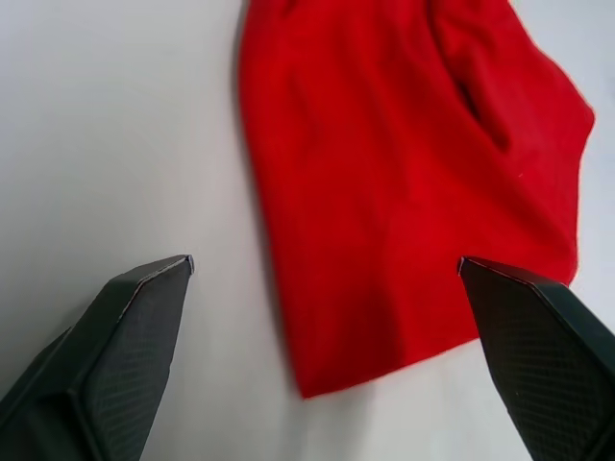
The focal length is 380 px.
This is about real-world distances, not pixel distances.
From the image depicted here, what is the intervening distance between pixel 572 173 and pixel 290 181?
17.6 cm

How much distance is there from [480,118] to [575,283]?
0.090 metres

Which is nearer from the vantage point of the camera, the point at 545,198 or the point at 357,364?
the point at 357,364

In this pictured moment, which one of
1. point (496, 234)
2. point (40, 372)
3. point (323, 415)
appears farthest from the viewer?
point (496, 234)

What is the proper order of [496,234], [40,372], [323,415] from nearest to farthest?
[40,372] < [323,415] < [496,234]

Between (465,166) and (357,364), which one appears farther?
(465,166)

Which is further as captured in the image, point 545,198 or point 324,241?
point 545,198

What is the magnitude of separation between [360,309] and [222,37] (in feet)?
0.371

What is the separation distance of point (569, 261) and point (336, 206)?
0.119 m

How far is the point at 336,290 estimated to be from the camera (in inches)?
4.50

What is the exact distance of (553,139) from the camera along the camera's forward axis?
21.7 cm

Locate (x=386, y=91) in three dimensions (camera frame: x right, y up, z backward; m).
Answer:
(0.034, 0.059, -0.164)

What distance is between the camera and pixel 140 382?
7.0 cm

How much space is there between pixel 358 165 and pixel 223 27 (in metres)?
0.076

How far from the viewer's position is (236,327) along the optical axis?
0.338 ft

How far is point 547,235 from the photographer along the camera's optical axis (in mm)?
169

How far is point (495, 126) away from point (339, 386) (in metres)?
0.152

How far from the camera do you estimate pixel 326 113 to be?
5.60 inches

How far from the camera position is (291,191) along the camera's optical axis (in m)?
0.123

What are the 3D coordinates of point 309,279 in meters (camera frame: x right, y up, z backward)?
(0.001, -0.016, -0.113)

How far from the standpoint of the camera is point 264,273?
112 mm

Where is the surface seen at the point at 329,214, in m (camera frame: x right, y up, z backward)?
(0.007, 0.004, -0.124)

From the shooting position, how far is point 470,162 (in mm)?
166
